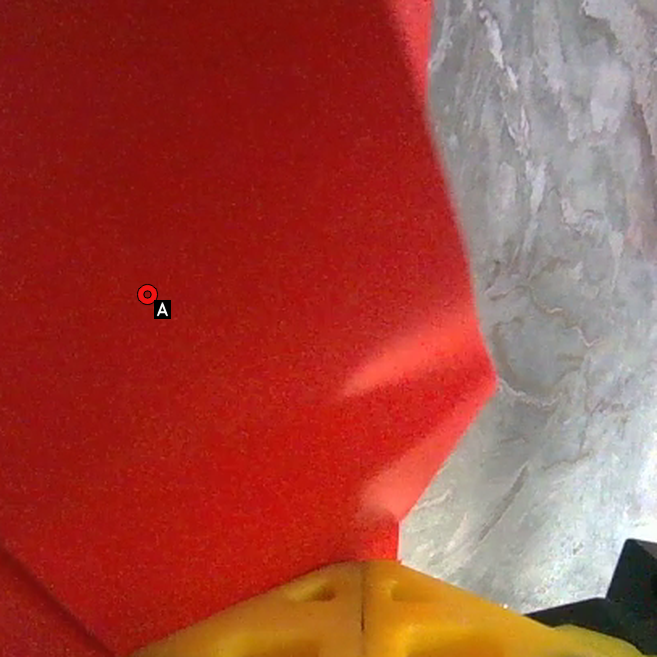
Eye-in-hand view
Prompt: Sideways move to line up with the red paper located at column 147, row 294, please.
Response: 1.8 centimeters left.

